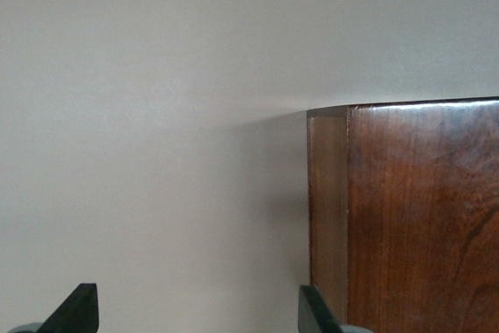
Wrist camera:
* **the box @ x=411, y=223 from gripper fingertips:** 0.299 metres
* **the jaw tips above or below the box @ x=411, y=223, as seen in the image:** below
